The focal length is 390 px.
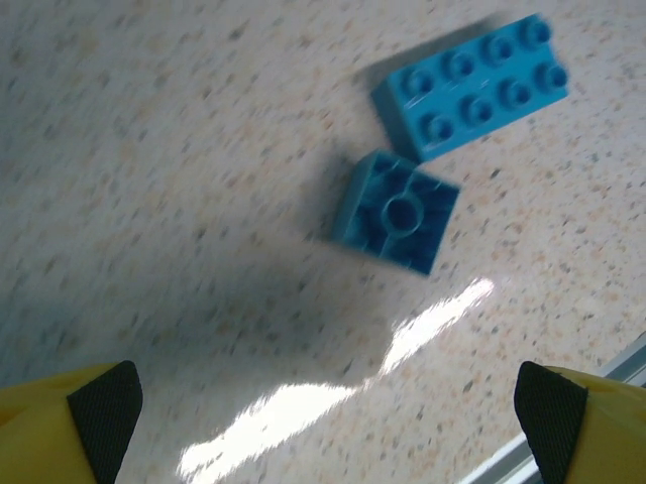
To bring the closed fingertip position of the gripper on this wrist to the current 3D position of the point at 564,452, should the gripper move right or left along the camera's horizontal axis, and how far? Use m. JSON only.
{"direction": "right", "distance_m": 0.046}

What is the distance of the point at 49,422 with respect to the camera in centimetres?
6.5

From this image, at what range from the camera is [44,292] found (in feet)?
0.41

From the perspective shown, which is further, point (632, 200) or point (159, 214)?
point (632, 200)

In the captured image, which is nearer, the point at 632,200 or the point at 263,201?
the point at 263,201

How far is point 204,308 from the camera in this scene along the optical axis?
134 millimetres

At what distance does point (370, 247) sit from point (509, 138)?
0.08 metres

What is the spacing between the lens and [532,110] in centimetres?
13.7

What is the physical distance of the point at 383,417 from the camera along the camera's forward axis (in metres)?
0.15

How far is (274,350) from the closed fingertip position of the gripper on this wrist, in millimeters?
50

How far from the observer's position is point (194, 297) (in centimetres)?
13.4

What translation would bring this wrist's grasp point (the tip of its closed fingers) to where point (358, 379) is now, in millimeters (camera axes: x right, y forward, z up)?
(12, 52, -17)

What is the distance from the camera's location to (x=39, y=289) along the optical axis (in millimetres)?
124

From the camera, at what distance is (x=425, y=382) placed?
150 mm

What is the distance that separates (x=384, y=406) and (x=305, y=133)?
105 mm

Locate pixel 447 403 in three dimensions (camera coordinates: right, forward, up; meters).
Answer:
(0.048, 0.152, -0.063)

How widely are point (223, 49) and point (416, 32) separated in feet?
0.24

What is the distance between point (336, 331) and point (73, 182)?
0.334 feet

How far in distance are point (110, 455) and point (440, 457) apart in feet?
0.40

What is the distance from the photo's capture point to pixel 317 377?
5.58 inches

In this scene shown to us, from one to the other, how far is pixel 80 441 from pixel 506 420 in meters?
0.15

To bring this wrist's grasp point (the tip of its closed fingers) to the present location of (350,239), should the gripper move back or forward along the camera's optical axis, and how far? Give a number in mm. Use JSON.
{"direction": "forward", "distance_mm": 35}

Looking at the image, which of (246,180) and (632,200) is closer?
(246,180)

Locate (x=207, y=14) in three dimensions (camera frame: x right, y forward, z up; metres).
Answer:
(-0.040, 0.133, 0.078)

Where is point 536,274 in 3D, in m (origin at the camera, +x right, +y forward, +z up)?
(0.087, 0.160, -0.014)
